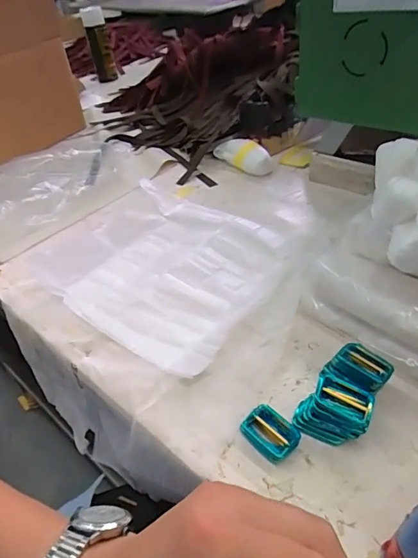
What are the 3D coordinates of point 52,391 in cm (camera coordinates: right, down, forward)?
(-20.8, 15.0, 55.5)

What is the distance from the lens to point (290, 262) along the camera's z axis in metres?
0.488

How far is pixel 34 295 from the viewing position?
20.89 inches

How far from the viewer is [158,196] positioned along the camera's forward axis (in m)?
0.624

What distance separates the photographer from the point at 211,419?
37.0 cm

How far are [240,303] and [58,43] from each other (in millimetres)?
770

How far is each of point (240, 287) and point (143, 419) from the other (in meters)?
0.192

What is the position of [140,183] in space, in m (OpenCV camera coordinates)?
(-0.104, -0.145, 0.631)

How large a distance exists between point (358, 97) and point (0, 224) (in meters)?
0.539

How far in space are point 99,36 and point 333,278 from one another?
1.173 meters

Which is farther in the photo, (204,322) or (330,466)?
(204,322)

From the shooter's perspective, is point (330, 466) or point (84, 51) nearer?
point (330, 466)

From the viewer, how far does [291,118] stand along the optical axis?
0.765m

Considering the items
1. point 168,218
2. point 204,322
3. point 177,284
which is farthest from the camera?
point 168,218

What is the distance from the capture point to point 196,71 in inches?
39.88

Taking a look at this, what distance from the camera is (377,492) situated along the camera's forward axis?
313 mm

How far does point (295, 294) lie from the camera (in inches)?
17.40

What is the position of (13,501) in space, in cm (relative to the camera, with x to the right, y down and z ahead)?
(-13.5, 15.3, 28.7)

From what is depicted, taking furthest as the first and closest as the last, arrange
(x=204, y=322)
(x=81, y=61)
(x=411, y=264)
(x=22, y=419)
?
1. (x=81, y=61)
2. (x=22, y=419)
3. (x=204, y=322)
4. (x=411, y=264)

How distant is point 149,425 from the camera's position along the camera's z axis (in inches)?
14.61

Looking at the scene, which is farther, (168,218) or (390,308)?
(168,218)

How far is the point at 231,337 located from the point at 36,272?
28.5 cm

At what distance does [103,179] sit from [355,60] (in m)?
0.500
